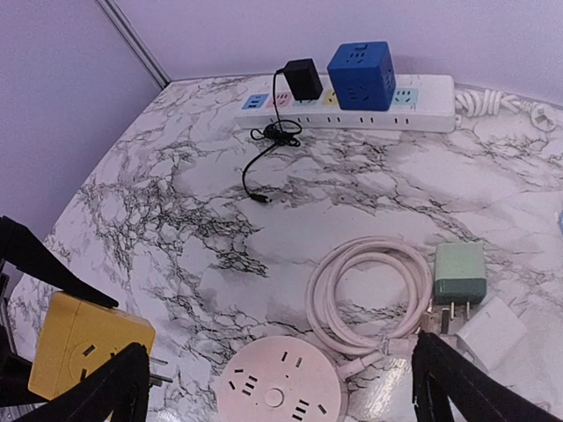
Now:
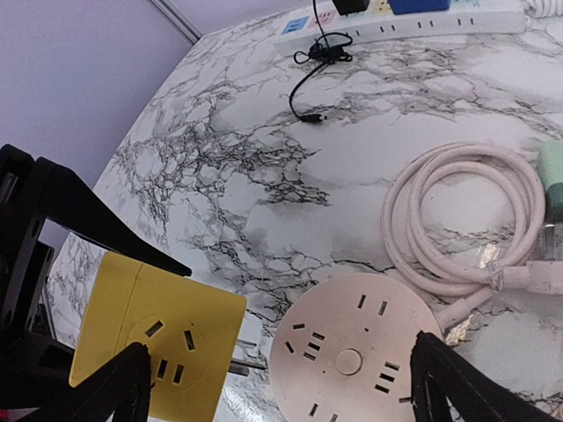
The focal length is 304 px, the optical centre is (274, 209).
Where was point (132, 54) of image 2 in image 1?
[103, 91]
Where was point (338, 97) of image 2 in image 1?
[283, 179]
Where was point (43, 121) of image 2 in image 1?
[14, 148]
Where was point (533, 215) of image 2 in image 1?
[421, 300]
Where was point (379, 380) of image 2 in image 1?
[295, 411]
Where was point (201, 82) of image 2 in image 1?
[166, 136]
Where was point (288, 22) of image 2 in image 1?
[250, 96]
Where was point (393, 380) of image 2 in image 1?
[305, 412]
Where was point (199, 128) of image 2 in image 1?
[161, 185]
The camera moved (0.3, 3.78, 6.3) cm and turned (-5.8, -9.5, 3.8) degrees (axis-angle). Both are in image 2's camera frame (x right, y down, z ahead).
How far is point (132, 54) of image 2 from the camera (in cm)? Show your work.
In image 1: (103, 91)
Lens distortion: too large to triangulate
Estimated depth: about 62.8 cm
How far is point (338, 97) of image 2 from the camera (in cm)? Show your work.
In image 1: (283, 179)
Lens distortion: too large to triangulate
Estimated depth: about 28.1 cm
